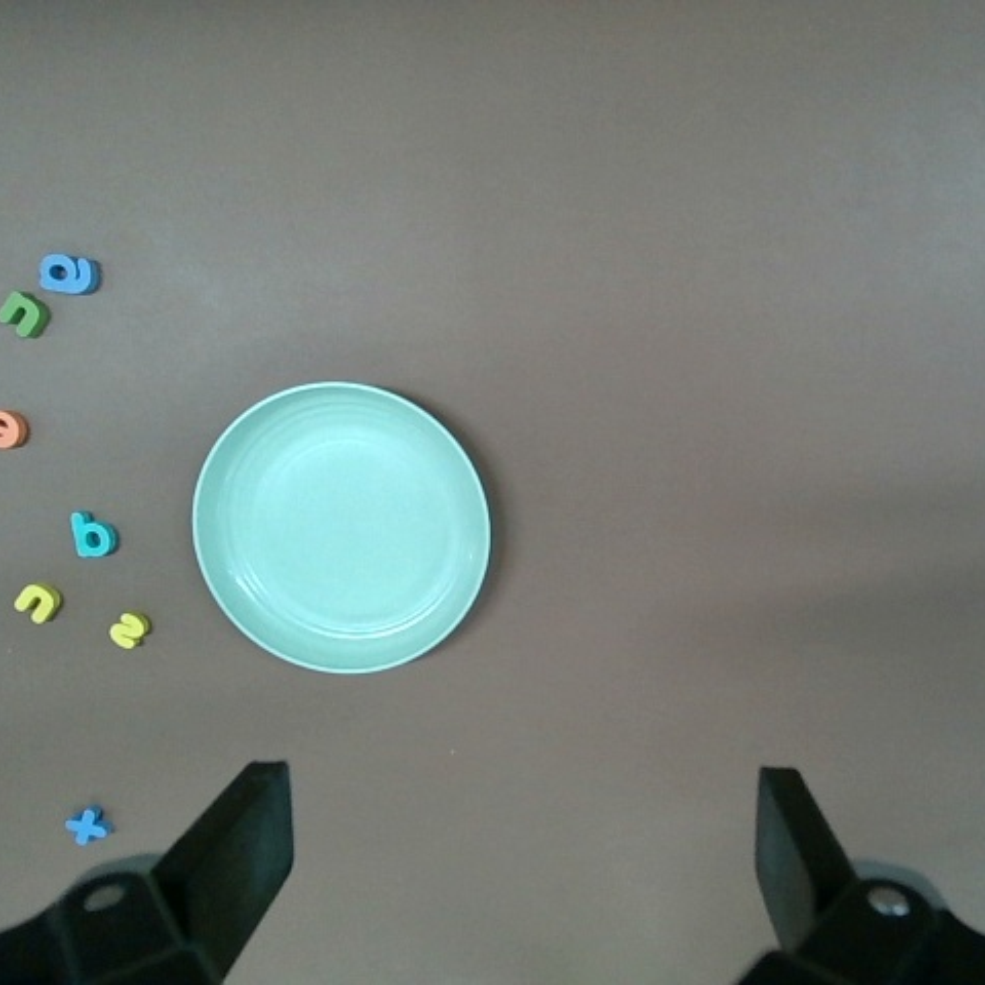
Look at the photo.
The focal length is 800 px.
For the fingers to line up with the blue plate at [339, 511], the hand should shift 15 centimetres to the left.
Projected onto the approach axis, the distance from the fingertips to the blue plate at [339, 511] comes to 39 centimetres.
